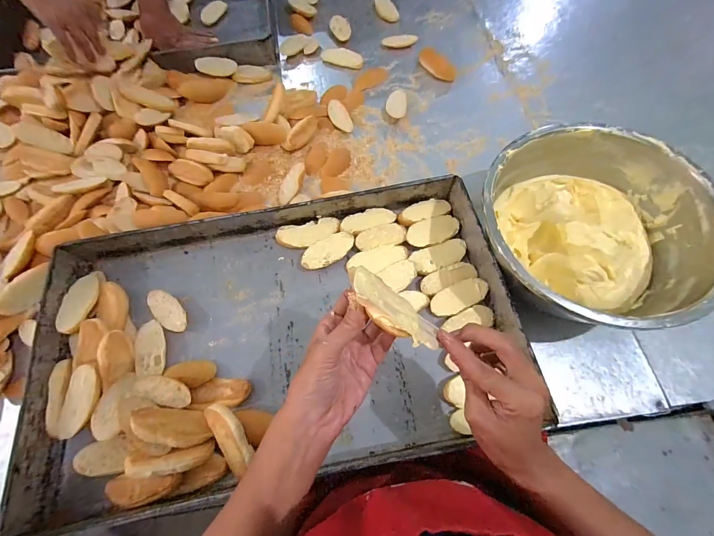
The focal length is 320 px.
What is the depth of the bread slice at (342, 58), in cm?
70.7
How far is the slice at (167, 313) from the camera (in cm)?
47.8
